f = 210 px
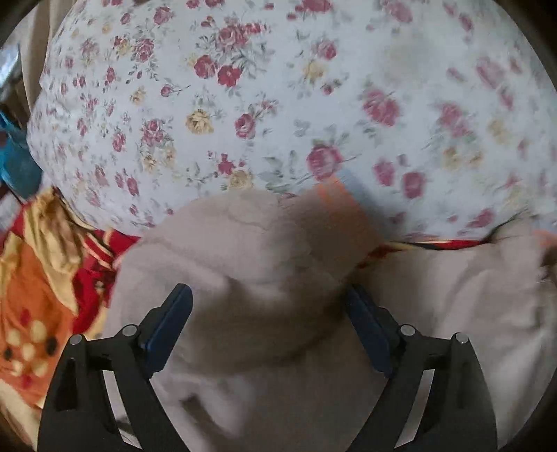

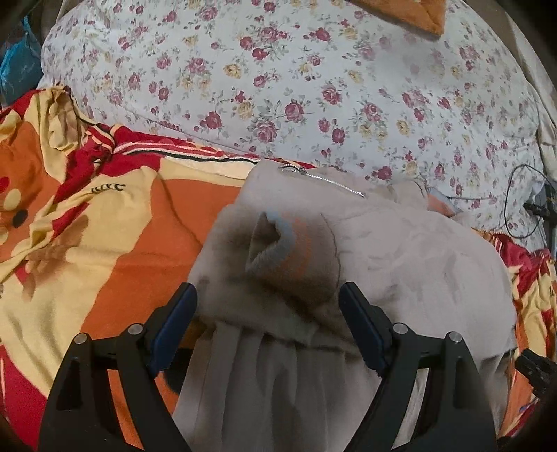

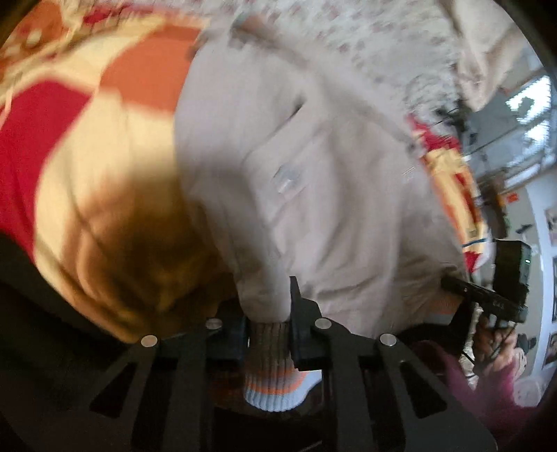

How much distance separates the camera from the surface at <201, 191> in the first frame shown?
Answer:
15.8 cm.
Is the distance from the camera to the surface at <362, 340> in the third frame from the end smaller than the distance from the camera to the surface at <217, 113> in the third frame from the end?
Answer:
Yes.
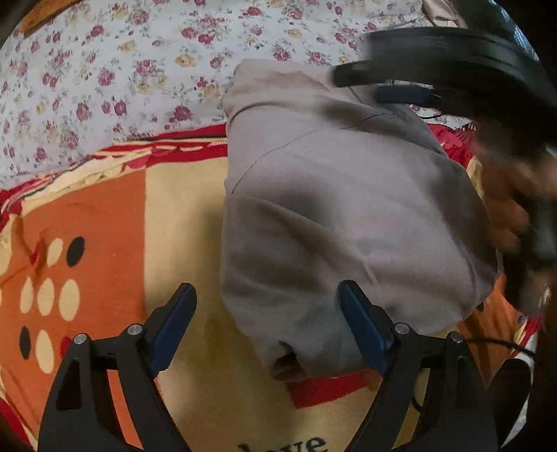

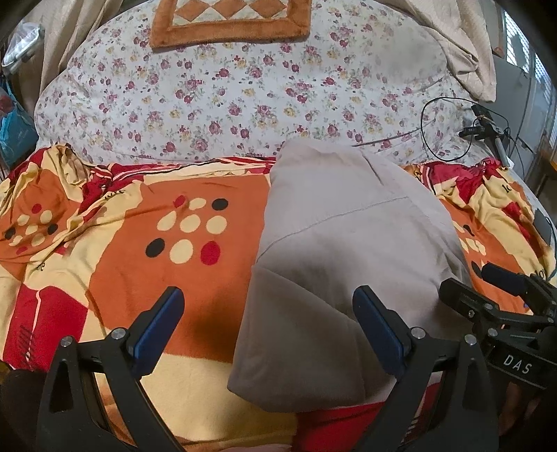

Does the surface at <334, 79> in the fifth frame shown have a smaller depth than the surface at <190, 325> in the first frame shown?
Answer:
No.
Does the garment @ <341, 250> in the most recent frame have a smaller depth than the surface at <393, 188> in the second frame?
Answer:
Yes.
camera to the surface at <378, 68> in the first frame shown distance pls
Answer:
9.6 cm.
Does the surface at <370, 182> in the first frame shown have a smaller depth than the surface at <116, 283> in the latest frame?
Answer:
Yes.
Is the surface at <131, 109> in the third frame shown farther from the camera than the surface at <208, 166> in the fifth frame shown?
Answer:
No.
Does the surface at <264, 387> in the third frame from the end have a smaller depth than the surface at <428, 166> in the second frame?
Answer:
Yes.
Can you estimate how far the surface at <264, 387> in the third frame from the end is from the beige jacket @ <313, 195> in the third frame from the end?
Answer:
14.4 cm.
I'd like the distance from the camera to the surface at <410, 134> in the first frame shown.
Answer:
10.4 cm.
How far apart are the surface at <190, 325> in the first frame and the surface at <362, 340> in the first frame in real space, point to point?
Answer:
9.6 cm.
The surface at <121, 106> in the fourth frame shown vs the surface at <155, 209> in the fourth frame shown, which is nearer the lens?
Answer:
The surface at <155, 209> in the fourth frame shown.
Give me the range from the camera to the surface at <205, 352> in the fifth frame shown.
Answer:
16.1 cm.
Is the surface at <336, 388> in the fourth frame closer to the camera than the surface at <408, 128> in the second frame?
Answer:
Yes.
